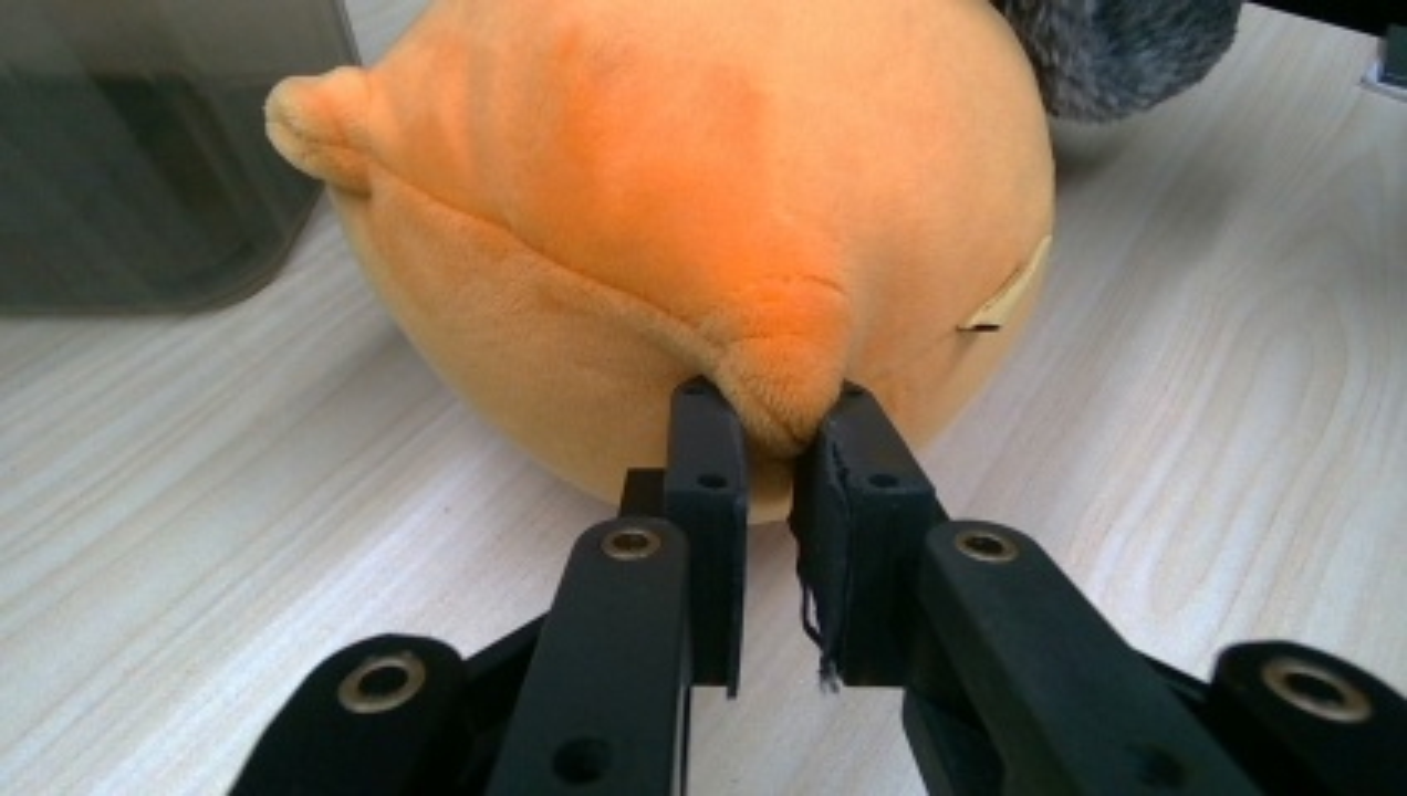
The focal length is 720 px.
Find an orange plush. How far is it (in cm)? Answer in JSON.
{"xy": [671, 190], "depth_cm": 11.0}
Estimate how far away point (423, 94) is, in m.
0.110
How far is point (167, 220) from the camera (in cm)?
17.8
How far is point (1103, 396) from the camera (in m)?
0.187
